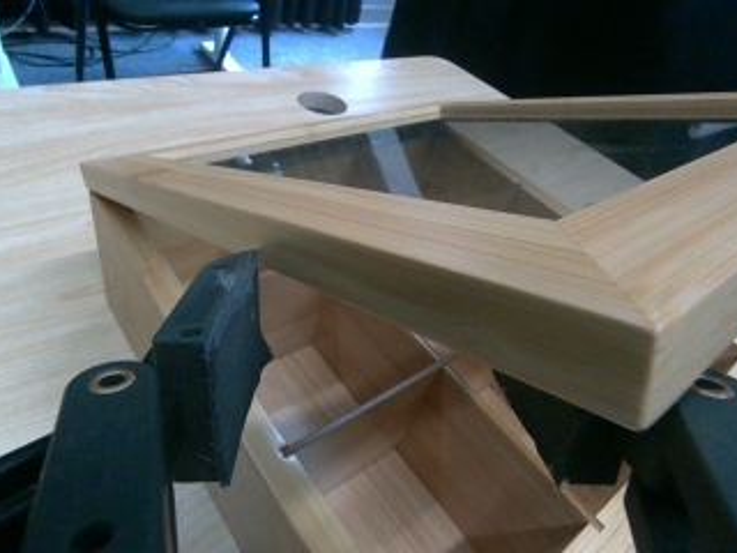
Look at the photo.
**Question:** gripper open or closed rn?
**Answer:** The gripper is open, with its fingers well apart.

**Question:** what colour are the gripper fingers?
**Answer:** Black

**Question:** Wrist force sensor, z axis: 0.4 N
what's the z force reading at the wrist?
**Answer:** The wrist z-axis force reads 0.4 N.

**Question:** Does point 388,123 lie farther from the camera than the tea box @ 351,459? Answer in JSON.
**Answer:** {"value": true}

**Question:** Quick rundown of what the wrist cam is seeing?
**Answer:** A wooden box with inner compartments sits on a light wood table, its framed clear-panel lid partly raised. Two black gripper fingers are in the foreground near the box. A chair and some dark fabric are visible in the background.

